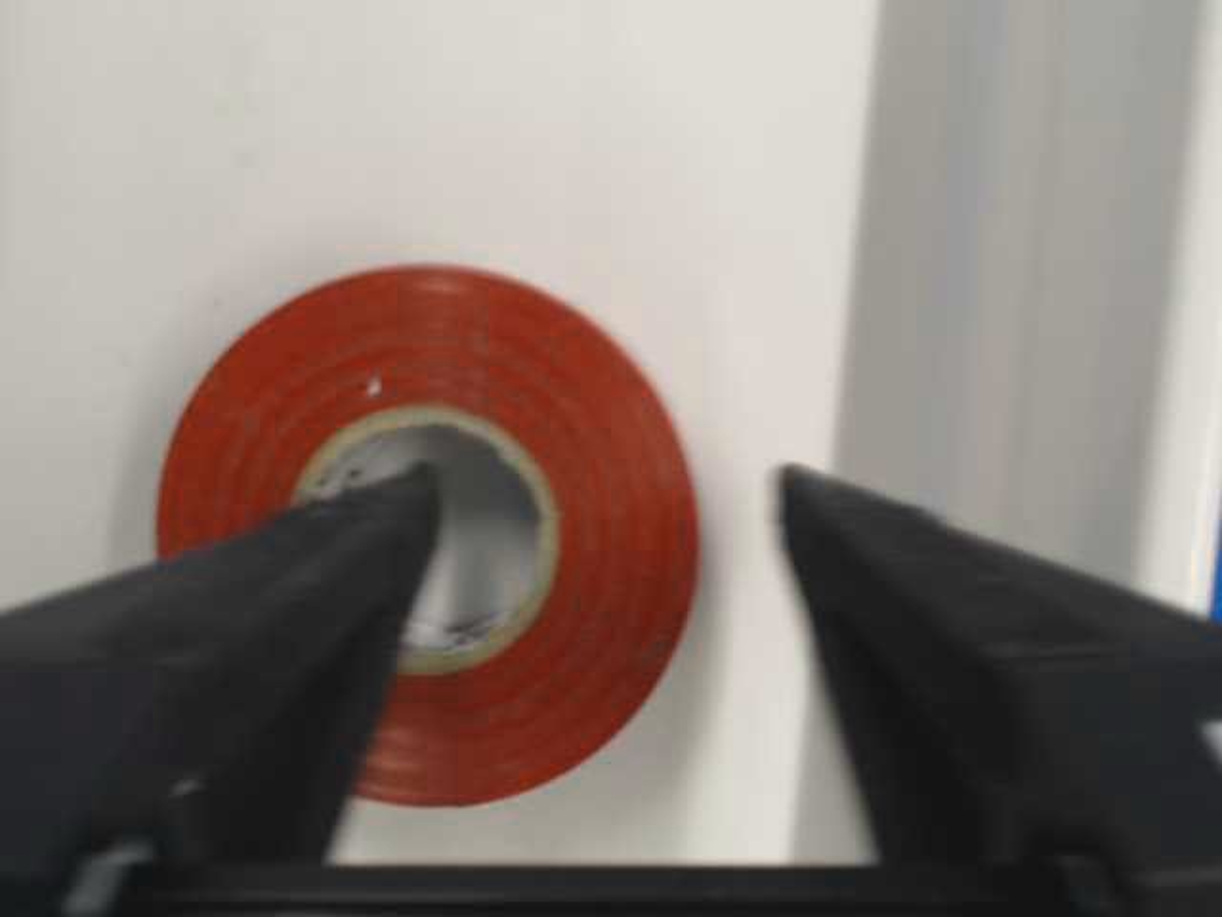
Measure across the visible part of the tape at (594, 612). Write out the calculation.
Actual span ≈ 7.3 cm
Opposite edges: (275, 311), (622, 728)
Apparent span = √((622 − 275)² + (728 − 311)²) = 542 px
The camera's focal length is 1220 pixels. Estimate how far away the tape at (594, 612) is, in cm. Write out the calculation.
Depth = focal length × actual span / apparent span = 1220 × 7.3 / 542 = 16.4 cm
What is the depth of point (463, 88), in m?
0.182
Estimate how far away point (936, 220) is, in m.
0.178
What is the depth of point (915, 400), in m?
0.180
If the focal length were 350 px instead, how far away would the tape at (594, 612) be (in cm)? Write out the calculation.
Depth = focal length × actual span / apparent span = 350 × 7.3 / 542 = 4.7 cm
